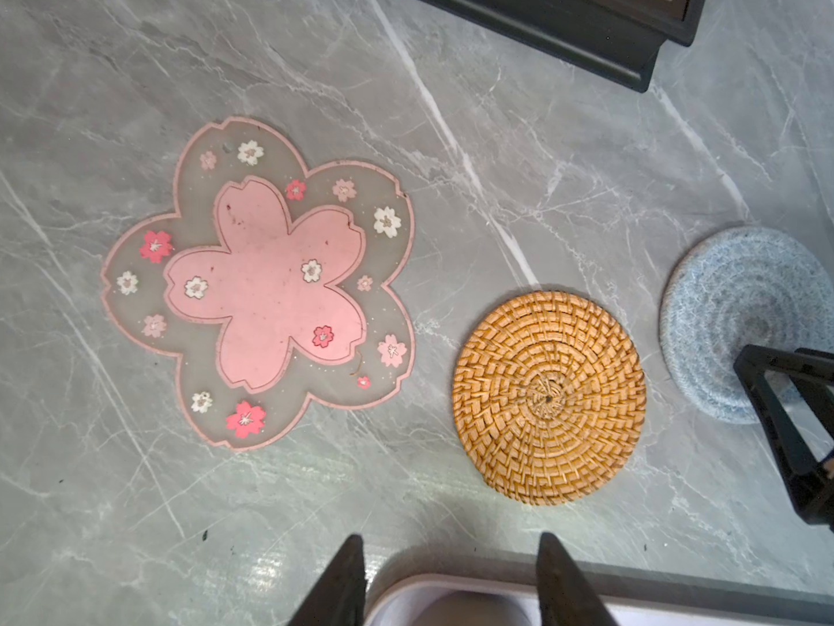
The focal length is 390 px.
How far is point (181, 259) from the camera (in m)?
0.19
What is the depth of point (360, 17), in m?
0.20
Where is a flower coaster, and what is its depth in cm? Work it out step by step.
Position in the image: (248, 280)
Edges: (186, 415), (367, 164)
Size in the image = sqrt((367 - 186)^2 + (415 - 164)^2) = 309 px
Actual size ≈ 15.1 cm
Distance from the camera = focal length * actual size / size in the image = 390 * 15.1 / 309 = 19.1 cm
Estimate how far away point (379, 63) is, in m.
0.20
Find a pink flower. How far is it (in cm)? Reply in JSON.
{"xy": [244, 422], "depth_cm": 19.7}
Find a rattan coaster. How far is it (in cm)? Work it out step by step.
Position in the image: (548, 374)
Edges: (521, 296), (576, 498)
Size in the image = sqrt((576 - 521)^2 + (498 - 296)^2) = 209 px
Actual size ≈ 10.7 cm
Distance from the camera = focal length * actual size / size in the image = 390 * 10.7 / 209 = 20.0 cm
